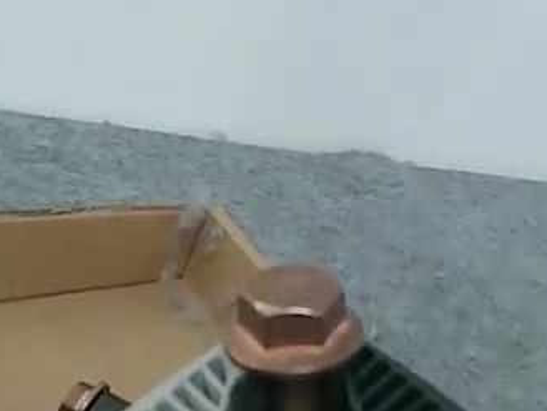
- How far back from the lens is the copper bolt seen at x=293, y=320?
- Approximately 11.4 cm.
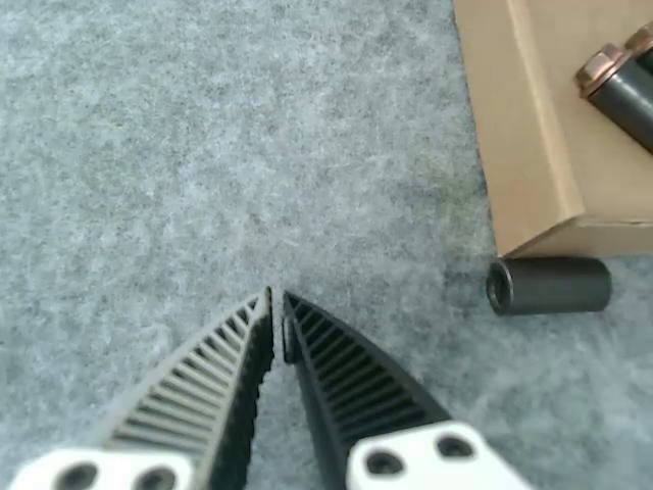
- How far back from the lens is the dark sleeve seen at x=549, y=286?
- Approximately 13.4 cm.
